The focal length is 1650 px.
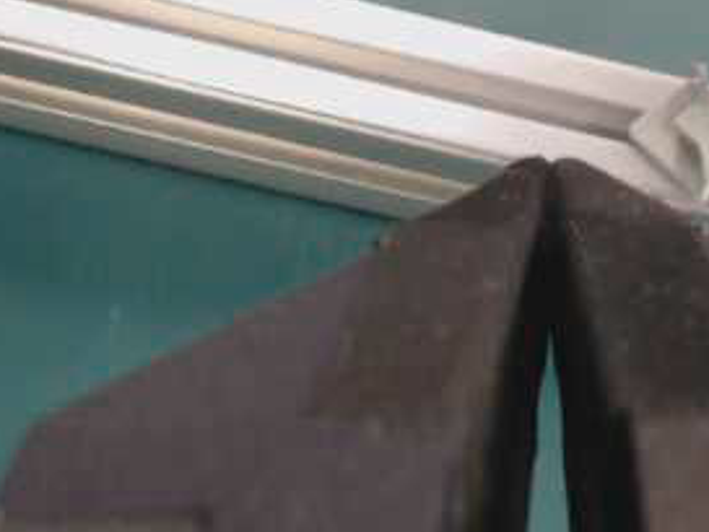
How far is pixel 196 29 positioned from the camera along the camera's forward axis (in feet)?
1.08

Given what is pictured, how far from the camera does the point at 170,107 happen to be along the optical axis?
1.068 ft

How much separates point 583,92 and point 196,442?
25.1 centimetres

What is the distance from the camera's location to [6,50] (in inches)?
12.55

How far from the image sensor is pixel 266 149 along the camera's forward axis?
32.9 centimetres

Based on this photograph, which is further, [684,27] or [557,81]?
[684,27]

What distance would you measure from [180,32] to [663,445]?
26.8cm

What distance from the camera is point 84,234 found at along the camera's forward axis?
330 millimetres

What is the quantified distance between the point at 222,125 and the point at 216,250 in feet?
0.08

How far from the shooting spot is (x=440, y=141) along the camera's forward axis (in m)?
0.32

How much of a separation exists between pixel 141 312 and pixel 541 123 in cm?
8.6

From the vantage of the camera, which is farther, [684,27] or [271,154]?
[684,27]

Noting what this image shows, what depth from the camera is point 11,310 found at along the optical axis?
0.32 metres

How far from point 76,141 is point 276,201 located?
42 mm

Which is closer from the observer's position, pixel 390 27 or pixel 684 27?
pixel 390 27

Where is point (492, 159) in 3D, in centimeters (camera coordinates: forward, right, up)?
(31.4, 2.6, 2.0)

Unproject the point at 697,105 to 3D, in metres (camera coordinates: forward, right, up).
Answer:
(0.315, 0.066, 0.031)

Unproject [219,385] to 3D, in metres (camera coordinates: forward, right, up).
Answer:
(0.087, -0.007, -0.006)

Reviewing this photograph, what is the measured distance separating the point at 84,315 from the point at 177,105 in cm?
4.4

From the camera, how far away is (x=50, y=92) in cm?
33.0

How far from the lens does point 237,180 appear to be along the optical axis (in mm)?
337
